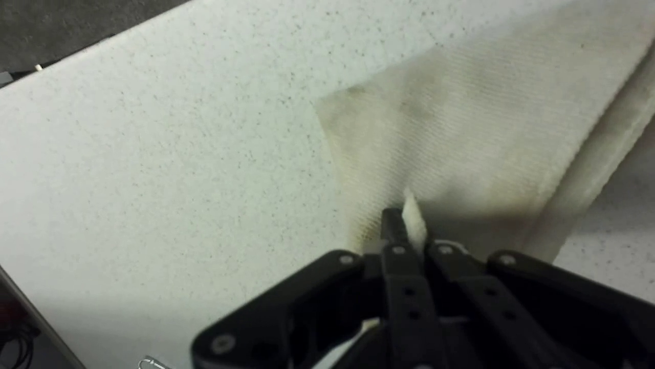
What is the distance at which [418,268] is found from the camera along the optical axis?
0.115 metres

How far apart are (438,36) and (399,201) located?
0.276 ft

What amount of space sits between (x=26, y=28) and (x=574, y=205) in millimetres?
2066

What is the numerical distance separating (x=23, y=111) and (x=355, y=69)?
0.324 m

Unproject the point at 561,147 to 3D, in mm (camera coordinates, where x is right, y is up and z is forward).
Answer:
(102, 16, 165)

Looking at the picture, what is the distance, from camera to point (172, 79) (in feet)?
0.856

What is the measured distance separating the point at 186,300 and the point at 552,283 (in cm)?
37.4

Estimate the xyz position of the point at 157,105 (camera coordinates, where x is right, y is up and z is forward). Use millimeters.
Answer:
(-127, 59, 278)

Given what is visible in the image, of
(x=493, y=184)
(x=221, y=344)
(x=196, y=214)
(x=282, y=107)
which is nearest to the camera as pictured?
(x=221, y=344)

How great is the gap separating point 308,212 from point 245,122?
0.257 ft

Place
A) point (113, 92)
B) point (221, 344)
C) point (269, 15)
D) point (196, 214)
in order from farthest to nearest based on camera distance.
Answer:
point (196, 214)
point (113, 92)
point (269, 15)
point (221, 344)

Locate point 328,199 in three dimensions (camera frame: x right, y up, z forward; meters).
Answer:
(0.000, -0.010, 0.263)

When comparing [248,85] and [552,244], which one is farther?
[248,85]

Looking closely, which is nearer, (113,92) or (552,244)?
(552,244)

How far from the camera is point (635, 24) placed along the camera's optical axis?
15.1 cm

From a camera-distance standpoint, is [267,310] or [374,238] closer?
[267,310]

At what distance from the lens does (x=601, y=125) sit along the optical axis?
16.2cm

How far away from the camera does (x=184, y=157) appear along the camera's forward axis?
294 millimetres

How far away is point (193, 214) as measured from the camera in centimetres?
32.5

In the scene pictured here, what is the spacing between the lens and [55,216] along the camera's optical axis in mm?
410

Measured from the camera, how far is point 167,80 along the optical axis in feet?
0.865

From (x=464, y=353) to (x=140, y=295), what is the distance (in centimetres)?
43.1

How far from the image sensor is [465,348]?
0.087m
